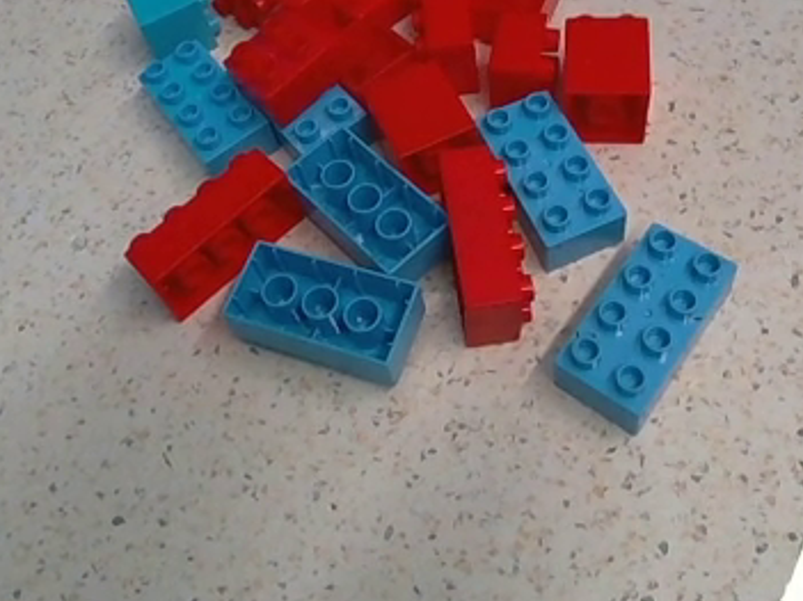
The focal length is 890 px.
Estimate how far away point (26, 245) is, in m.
0.37
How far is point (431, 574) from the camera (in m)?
0.27
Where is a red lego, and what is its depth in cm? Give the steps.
Location: (188, 257)
Edges: (151, 285), (285, 174)
Span in pixels = sqrt((285 - 151)**2 + (285 - 174)**2) = 174 px
True span ~ 6.2 cm
Distance from the camera = focal length * true span / span in pixels = 890 * 6.2 / 174 = 31.7 cm
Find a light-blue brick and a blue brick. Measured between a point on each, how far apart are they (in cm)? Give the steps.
Light-blue brick: pixel (570, 211), depth ~ 31.1 cm
Blue brick: pixel (632, 341), depth ~ 28.6 cm
Gap in the image plane ~ 4.4 cm
Depth gap = 31.1 - 28.6 = 2.5 cm
Straight-line distance = sqrt(gap in the image plane**2 + depth gap**2) = sqrt(4.4**2 + 2.5**2) = 5.1 cm
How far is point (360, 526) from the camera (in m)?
0.29
